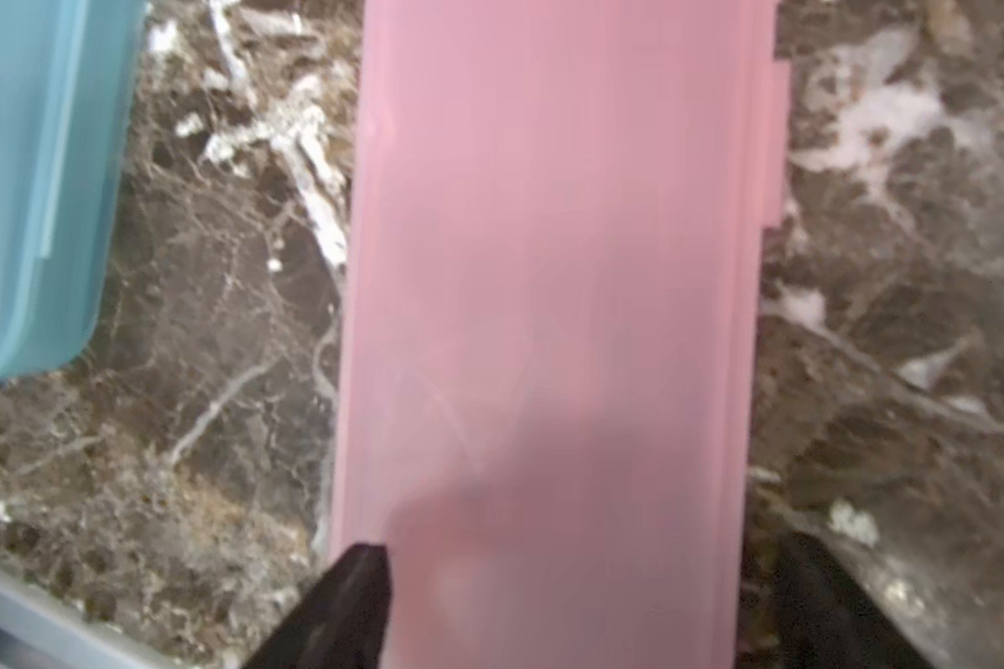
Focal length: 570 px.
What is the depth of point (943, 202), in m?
0.101
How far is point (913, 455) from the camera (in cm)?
10.1
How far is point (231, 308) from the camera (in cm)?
13.1
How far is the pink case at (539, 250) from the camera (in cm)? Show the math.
True size ≈ 8.5 cm
Edges: (353, 238), (759, 266)
Size in pixels = sqrt((759 - 353)^2 + (266 - 238)^2) = 407 px
Depth = focal length * true size / size in pixels = 570 * 8.5 / 407 = 11.9 cm
